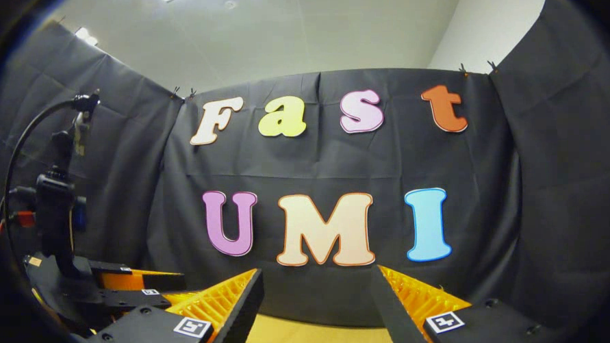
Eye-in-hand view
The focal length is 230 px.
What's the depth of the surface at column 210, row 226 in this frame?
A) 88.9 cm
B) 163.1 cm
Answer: A
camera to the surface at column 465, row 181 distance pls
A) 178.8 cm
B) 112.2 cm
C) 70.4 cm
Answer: C
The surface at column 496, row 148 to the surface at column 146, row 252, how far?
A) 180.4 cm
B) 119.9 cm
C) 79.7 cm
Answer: A
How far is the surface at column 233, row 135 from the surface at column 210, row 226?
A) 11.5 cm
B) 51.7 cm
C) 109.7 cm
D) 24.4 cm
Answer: B
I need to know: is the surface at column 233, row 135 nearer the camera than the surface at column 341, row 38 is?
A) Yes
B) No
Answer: A
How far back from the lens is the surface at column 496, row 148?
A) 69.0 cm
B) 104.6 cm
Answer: A
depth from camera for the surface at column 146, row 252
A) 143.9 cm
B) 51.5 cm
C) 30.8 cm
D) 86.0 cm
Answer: D
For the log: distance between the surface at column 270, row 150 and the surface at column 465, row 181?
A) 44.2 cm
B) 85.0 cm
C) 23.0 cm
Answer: B
